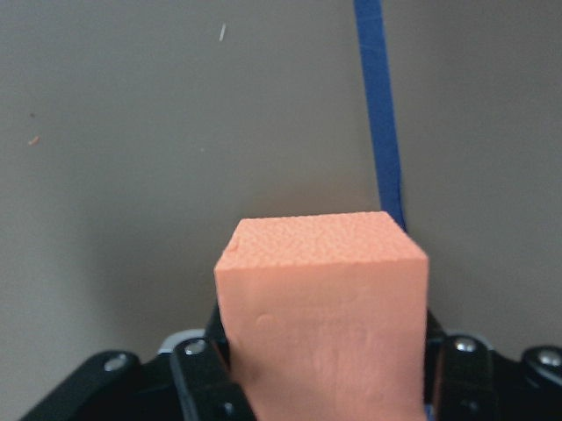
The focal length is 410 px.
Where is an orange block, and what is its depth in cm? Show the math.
Position in the image: (322, 293)
Endpoints: (221, 316), (425, 316)
Size in the image = 425 - 221 = 204 px
Actual size ~ 5.7 cm
Depth = focal length * actual size / size in the image = 410 * 5.7 / 204 = 11.5 cm
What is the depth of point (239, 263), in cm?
11.4
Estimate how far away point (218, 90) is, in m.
0.162
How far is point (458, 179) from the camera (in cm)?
16.6
